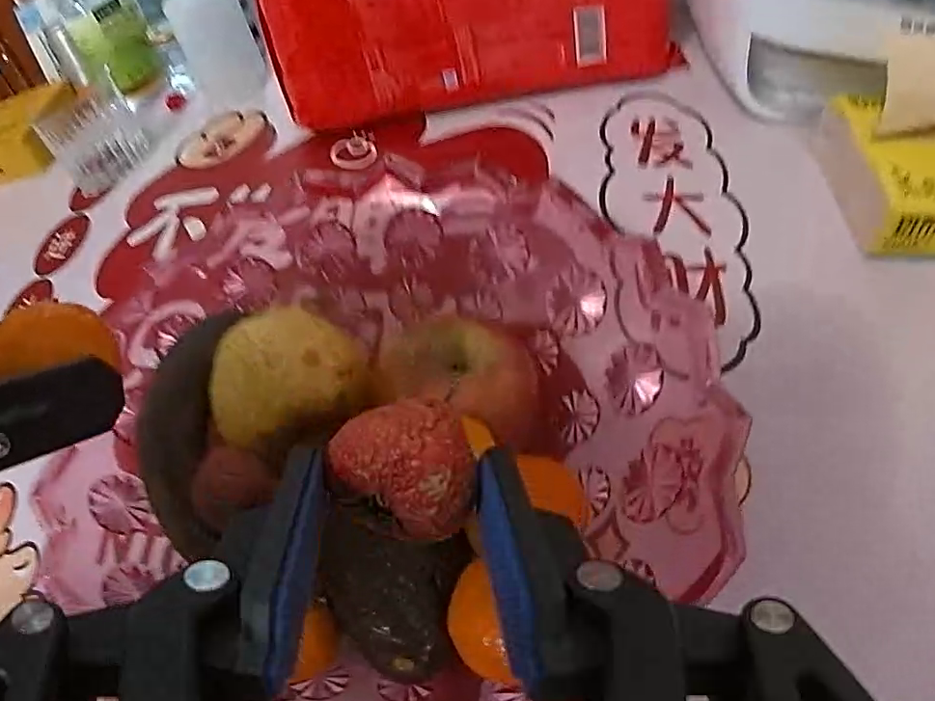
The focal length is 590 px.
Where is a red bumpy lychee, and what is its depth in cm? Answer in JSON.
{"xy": [403, 467], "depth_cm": 10.9}
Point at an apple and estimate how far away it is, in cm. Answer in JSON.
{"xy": [466, 370], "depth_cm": 21.1}
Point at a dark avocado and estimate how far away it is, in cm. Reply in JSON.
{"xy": [389, 597], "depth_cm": 17.5}
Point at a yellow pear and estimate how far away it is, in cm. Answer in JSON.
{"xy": [288, 385], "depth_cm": 21.2}
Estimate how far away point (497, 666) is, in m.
0.151
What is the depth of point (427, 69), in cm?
36.7
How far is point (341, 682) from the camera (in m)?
0.183
